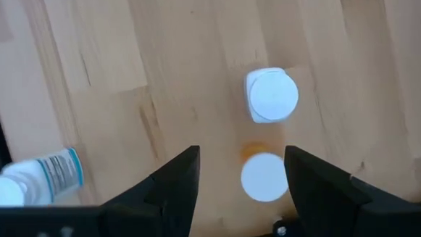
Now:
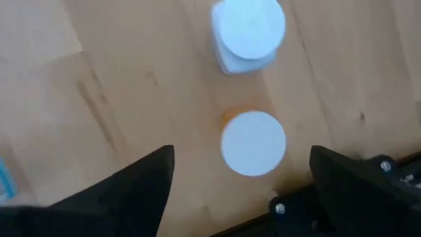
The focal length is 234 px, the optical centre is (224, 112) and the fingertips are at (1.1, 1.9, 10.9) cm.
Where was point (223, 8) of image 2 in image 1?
[255, 83]
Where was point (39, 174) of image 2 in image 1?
[100, 170]
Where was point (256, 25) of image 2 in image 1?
[276, 97]
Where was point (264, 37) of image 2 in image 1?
[281, 105]
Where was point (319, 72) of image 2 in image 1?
[329, 124]
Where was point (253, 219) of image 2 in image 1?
[258, 236]
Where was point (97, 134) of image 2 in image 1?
[147, 148]
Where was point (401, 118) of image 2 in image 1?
[398, 171]
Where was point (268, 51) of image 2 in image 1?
[283, 116]
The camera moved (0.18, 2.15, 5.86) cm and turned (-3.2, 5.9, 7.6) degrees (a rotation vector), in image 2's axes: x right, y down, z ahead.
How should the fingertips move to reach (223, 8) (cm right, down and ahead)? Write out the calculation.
In image 1: (255, 83)
Lens distortion: small
Without the rotation = (255, 83) rotated by (3.2, -5.9, -7.6) degrees = (226, 68)
Disparity in y = 68 − 8 = 60 px
Pixels from centre = 68 − 112 = -44 px
Depth = (focal length × move down − pixels from centre × move ahead) ÷ disparity = (234 × 2.15 − (-44) × 5.86) ÷ 60 = (503.1 − (-257.84)) ÷ 60 = 760.94 ÷ 60 = 12.7 cm
Right of the camera = (x − centre x) × depth ÷ focal length = (223 − 224) × 12.7 ÷ 234 = -0.1 cm
Down from the camera = (y − centre y) × depth ÷ focal length = (8 − 112) × 12.7 ÷ 234 = -5.6 cm
From the fingertips = (right, down, depth) − fingertips = (-0.1, -5.6, 12.7) − (1.1, 1.9, 10.9) = (-1.2, -7.5, 1.8) cm
Is that point where the fingertips would close? no
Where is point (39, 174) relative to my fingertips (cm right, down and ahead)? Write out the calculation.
In image 1: (100, 170)
Lens distortion: small
Without the rotation = (100, 170) rotated by (3.2, -5.9, -7.6) degrees = (78, 178)
Disparity in x = 78 − 39 = 39 px
Pixels from centre = 78 − 224 = -146 px
Depth = (focal length × move right − pixels from centre × move ahead) ÷ disparity = (234 × 0.18 − (-146) × 5.86) ÷ 39 = (42.12 − (-855.56)) ÷ 39 = 897.68 ÷ 39 = 23.0 cm
Right of the camera ≈ -18.4 cm
Down from the camera ≈ 6.1 cm
From the fingertips = (right, down, depth) − fingertips = (-18.4, 6.1, 23.0) − (1.1, 1.9, 10.9) = (-19.5, 4.2, 12.1) cm
Is that point where the fingertips would close? no
